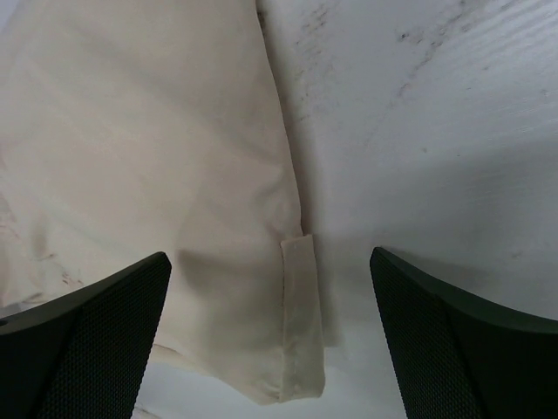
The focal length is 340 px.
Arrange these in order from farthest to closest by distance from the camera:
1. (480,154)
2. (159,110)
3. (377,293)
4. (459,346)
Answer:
(159,110)
(377,293)
(480,154)
(459,346)

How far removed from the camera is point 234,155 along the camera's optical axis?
15.0 cm

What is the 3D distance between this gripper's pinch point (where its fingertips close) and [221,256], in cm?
2.4

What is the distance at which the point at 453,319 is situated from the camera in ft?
0.257

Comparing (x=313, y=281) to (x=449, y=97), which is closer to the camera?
(x=449, y=97)

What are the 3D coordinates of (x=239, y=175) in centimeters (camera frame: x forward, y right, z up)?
(15.1, -1.8, 1.6)

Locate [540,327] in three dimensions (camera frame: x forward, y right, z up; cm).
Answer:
(6.3, 4.9, -2.1)

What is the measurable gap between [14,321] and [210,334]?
3.70 inches

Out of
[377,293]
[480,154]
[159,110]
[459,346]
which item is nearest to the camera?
[459,346]

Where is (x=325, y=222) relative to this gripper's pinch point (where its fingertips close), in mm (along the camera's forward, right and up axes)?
(8, 26, 15)

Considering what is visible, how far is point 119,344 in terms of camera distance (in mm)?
104

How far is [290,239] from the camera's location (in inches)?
5.87

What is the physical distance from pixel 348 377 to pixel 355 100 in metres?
0.135

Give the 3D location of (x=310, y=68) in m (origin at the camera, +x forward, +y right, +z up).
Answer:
(0.142, 0.013, 0.060)

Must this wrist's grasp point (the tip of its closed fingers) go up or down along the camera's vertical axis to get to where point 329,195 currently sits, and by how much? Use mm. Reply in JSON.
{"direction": "up", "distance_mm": 27}

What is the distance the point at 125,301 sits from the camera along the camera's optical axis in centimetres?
10.8

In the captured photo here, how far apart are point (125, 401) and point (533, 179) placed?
14.6 cm

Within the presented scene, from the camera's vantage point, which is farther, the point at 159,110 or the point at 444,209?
the point at 159,110

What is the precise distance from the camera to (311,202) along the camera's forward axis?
0.522 feet

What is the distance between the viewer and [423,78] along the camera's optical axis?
4.63 inches

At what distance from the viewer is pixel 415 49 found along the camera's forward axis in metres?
0.117

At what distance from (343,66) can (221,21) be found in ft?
0.178

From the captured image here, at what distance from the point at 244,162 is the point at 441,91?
0.080 metres

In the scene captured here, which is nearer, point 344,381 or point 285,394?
point 285,394

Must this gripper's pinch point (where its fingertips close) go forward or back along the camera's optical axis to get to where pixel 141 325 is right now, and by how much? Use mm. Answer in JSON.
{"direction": "back", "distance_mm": 29}

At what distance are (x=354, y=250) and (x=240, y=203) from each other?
0.055 m

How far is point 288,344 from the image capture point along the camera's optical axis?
0.153 meters
